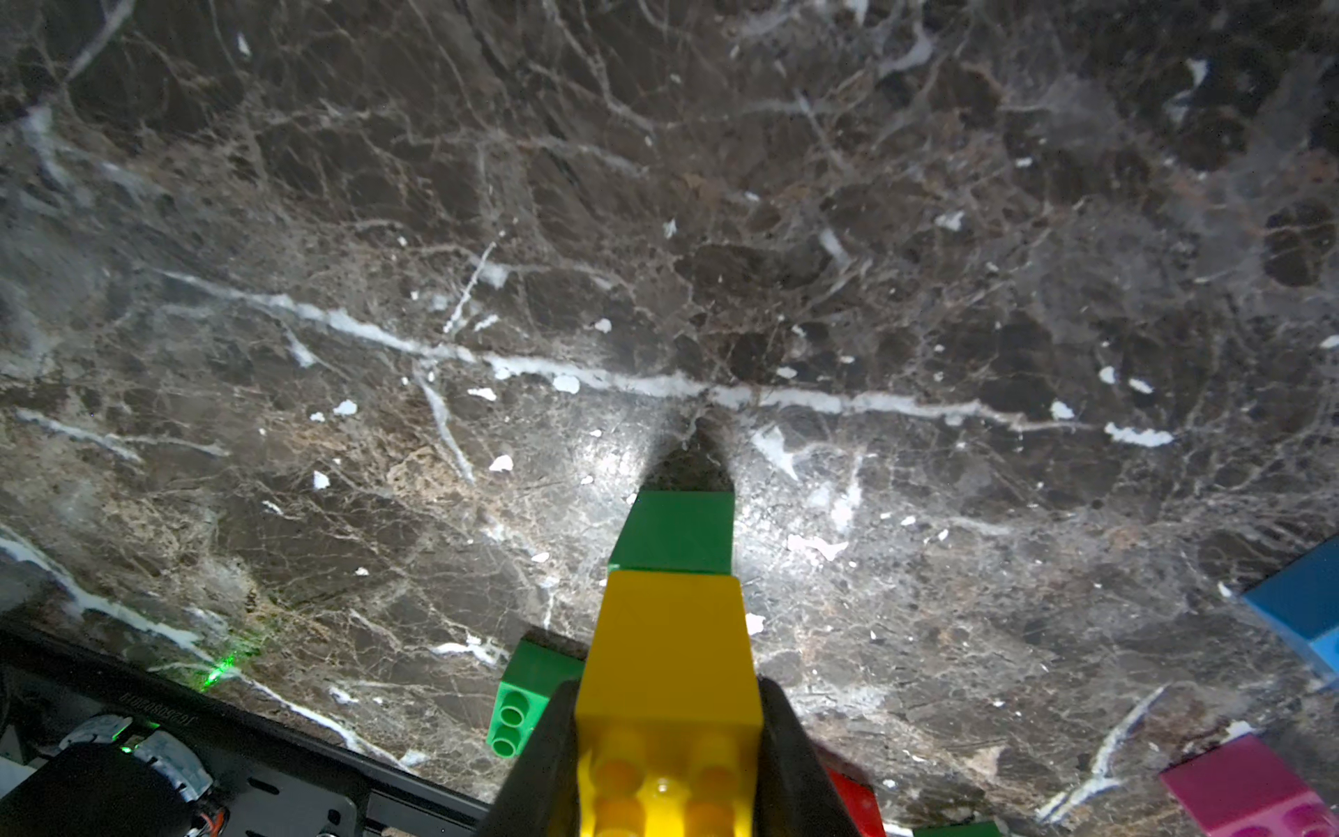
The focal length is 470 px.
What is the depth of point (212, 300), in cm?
14.9
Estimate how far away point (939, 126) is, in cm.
11.3
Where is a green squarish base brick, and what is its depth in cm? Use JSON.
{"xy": [674, 533], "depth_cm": 13.3}
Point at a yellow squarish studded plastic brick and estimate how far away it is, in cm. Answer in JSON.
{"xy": [670, 645], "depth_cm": 9.2}
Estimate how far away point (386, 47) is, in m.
0.120
